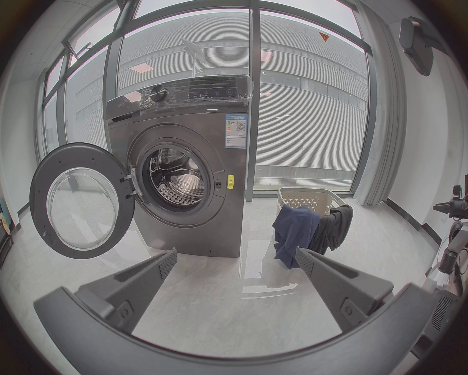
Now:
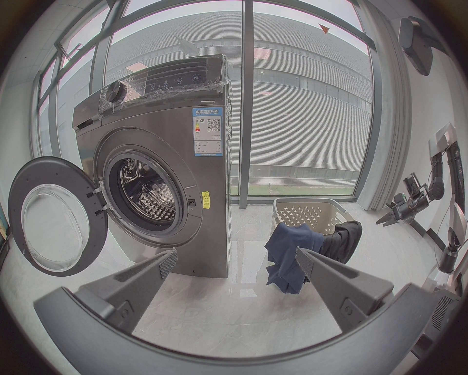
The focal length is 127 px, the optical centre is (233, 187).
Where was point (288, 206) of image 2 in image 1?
[290, 195]
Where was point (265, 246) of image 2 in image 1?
[273, 225]
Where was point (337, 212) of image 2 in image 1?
[333, 200]
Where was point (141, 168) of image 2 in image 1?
[161, 161]
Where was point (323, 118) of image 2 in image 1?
[321, 120]
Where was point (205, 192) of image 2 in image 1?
[231, 175]
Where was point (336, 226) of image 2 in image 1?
[331, 210]
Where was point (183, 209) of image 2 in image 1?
[210, 190]
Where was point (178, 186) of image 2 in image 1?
[208, 171]
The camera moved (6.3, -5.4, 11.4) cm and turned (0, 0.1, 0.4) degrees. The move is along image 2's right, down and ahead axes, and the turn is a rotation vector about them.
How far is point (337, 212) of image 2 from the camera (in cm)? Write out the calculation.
Match in image 1: (333, 200)
Lens distortion: too large to triangulate
Depth by eye ~ 54.4 cm
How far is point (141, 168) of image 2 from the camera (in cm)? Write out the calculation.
Match in image 1: (161, 161)
Lens distortion: too large to triangulate
Depth by eye ~ 62.7 cm
